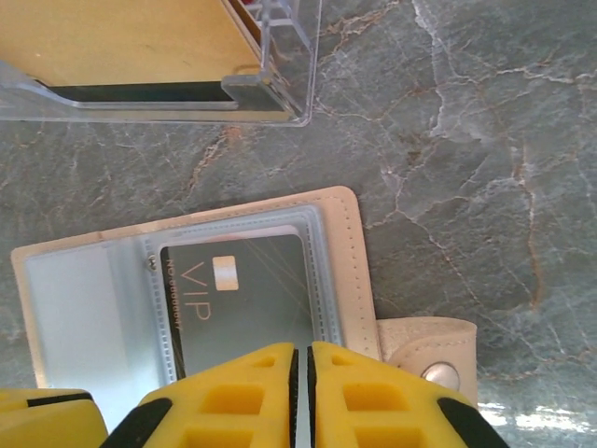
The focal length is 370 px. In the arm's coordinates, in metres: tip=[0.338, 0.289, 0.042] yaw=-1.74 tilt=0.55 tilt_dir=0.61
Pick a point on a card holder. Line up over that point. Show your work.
Card holder: at (350, 243)
Going straight down, the gripper lands at: (324, 336)
Error right in the picture ≈ 0.006 m
Error up in the picture ≈ 0.027 m
Picture right, in the arm's axes = (cos(yaw), sin(yaw)) = (cos(-1.74), sin(-1.74)) = (-0.168, -0.986)
Picture up, in the arm's axes = (-sin(yaw), cos(yaw)) = (0.986, -0.168)
Move = error right × picture right + error up × picture up = 0.006 × (-0.168, -0.986) + 0.027 × (0.986, -0.168) = (0.026, -0.010) m
Goal = tip + move = (0.338, 0.289) + (0.026, -0.010) = (0.364, 0.279) m
Length of the move = √(0.026² + (-0.010)²) = 0.028 m
Already lined up (within 0.02 m)? 0.028 ≥ 0.02, so no
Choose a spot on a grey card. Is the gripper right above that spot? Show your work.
Grey card: at (247, 289)
Going straight down, the gripper lands at: (324, 336)
Error right in the picture ≈ -0.025 m
Error up in the picture ≈ 0.012 m
Picture right, in the arm's axes = (cos(yaw), sin(yaw)) = (cos(-1.74), sin(-1.74)) = (-0.168, -0.986)
Picture up, in the arm's axes = (-sin(yaw), cos(yaw)) = (0.986, -0.168)
Move = error right × picture right + error up × picture up = -0.025 × (-0.168, -0.986) + 0.012 × (0.986, -0.168) = (0.016, 0.023) m
Goal = tip + move = (0.338, 0.289) + (0.016, 0.023) = (0.354, 0.312) m
Length of the move = √(0.016² + 0.023²) = 0.028 m
Lined up (within 0.02 m)? 0.028 ≥ 0.02, so no
